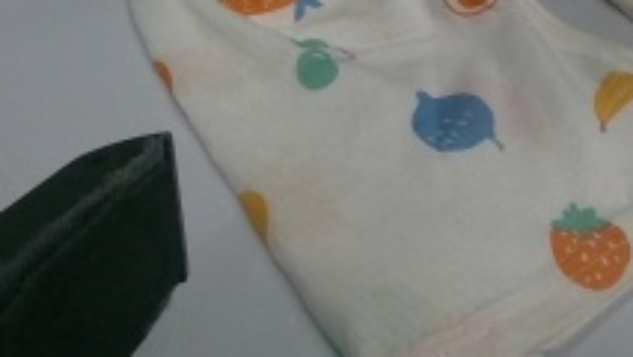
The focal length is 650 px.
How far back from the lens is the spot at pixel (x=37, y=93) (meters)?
0.219m.
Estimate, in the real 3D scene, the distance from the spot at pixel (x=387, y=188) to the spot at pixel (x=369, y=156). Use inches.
0.5in.
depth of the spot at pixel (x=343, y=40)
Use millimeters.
235mm.
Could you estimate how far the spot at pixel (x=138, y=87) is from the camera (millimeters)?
221mm.
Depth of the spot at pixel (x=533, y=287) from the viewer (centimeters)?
16.8cm.
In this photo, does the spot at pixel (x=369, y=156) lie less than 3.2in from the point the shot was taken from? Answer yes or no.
No.
